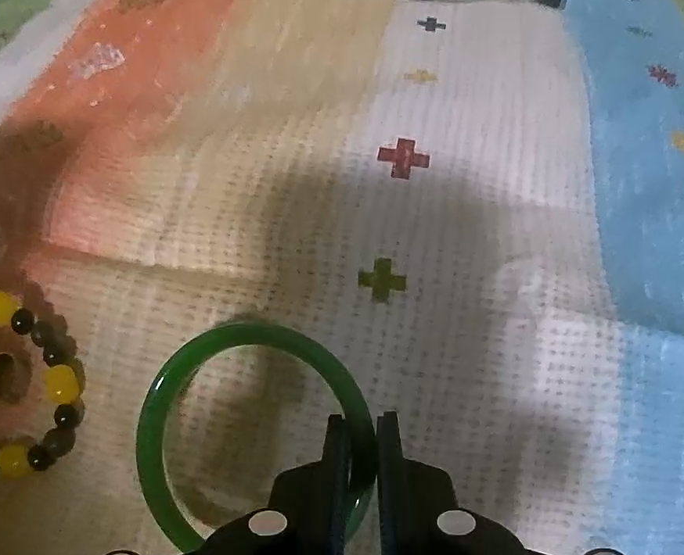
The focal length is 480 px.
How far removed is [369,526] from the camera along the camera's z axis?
0.128m

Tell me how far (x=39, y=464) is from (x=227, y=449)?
2.86 inches

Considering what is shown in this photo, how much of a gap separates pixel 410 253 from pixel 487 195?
0.042 meters

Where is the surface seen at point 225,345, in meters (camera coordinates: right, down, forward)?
(-0.034, 0.019, 0.135)

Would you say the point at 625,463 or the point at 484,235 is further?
the point at 484,235

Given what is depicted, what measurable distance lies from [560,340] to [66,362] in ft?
0.578

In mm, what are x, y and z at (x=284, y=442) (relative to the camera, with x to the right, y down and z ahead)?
(-18, 51, 143)

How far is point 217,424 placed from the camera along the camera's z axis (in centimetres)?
14.6

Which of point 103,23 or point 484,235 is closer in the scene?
point 484,235

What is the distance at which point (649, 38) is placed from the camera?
24.6 cm

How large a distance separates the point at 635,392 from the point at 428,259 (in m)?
0.087

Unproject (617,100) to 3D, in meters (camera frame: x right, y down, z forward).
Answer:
(0.142, -0.096, 0.211)

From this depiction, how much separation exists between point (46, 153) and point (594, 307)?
25.3 centimetres

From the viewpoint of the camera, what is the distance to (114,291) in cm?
16.8

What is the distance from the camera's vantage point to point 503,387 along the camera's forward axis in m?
0.144

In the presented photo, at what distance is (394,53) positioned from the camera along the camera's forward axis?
0.225 meters

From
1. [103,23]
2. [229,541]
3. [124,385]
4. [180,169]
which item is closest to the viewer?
[229,541]

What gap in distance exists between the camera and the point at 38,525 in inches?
5.02

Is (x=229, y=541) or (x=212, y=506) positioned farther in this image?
(x=212, y=506)

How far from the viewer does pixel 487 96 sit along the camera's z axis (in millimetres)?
208

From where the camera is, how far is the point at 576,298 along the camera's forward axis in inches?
6.09

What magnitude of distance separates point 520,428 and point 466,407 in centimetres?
1.9

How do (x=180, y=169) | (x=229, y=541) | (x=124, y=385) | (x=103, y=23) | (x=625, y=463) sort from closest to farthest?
(x=229, y=541) → (x=625, y=463) → (x=124, y=385) → (x=180, y=169) → (x=103, y=23)
